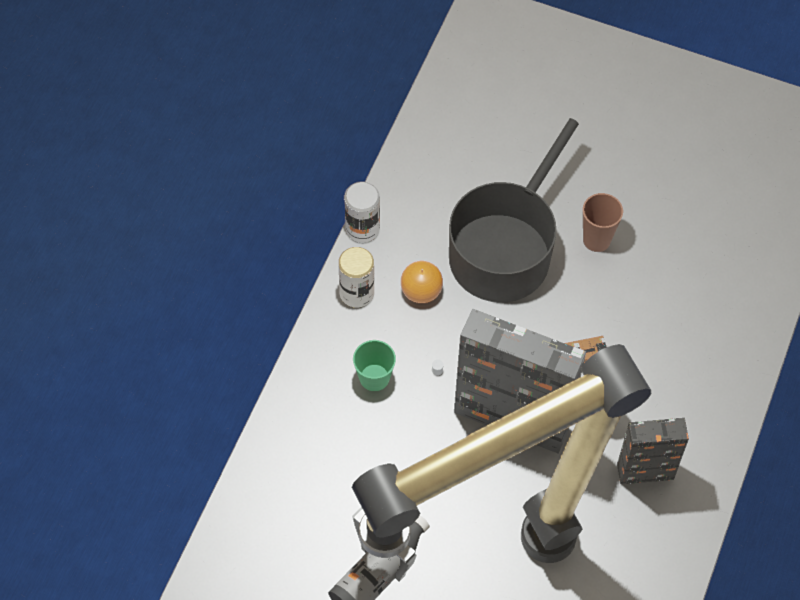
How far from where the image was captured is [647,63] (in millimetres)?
3618

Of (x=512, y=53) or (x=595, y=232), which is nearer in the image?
(x=595, y=232)

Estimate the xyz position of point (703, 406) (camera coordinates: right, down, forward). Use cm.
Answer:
(55.6, 19.5, 324.8)

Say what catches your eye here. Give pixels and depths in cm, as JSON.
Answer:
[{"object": "bottle", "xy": [374, 571], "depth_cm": 279.6}, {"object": "box", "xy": [652, 450], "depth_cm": 304.9}]

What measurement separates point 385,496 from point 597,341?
0.827m

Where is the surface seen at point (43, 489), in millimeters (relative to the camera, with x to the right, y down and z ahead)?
(-834, 444, 4147)

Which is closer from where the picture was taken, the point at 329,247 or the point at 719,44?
the point at 329,247

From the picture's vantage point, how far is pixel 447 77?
3597 millimetres

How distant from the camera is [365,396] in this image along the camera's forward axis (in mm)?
3251

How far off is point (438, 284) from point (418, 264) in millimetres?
53

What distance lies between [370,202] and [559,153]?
37.4 centimetres

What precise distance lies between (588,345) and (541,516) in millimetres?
398

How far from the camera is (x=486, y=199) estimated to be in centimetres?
338.1

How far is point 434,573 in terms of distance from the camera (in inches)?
121.61

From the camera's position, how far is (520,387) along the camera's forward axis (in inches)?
119.64

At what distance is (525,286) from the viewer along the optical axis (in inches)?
130.39

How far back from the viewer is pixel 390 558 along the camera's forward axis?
9.212 ft
